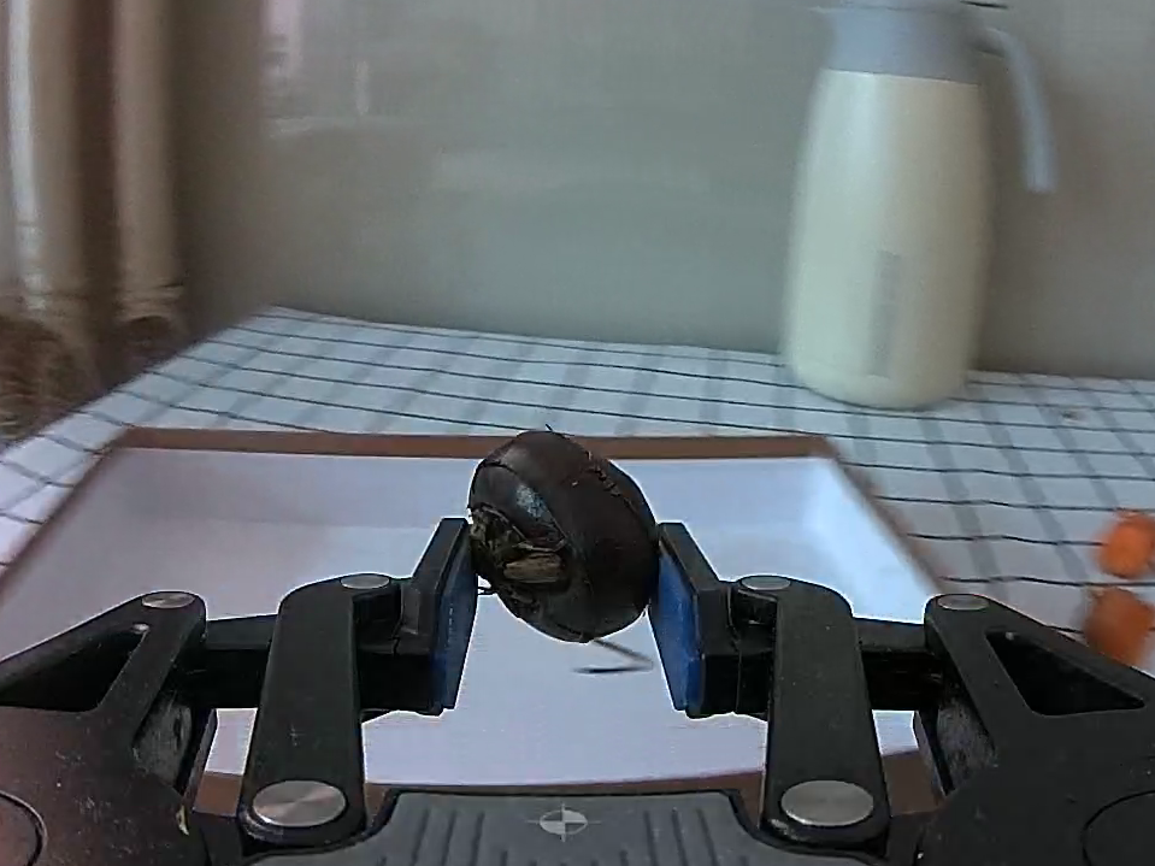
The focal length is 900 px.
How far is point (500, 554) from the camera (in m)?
0.14
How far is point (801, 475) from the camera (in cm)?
40.2
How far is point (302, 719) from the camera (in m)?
0.07
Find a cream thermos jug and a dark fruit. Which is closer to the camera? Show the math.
Cream thermos jug: at (896, 160), depth ≈ 52.3 cm
Dark fruit: at (561, 525), depth ≈ 13.2 cm
Comparison: 13.2 < 52.3
Closer to the camera: dark fruit
